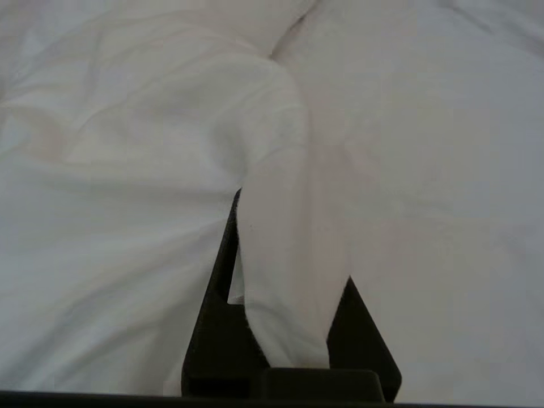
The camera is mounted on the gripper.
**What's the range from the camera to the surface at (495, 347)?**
0.277 m, roughly.

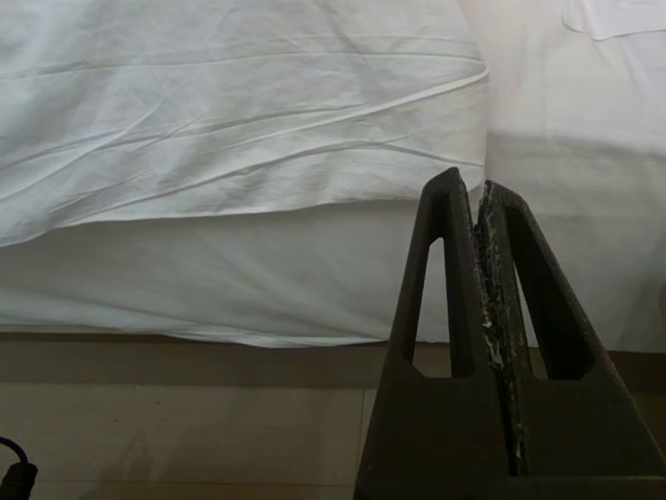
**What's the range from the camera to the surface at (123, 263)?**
0.483 m, roughly.

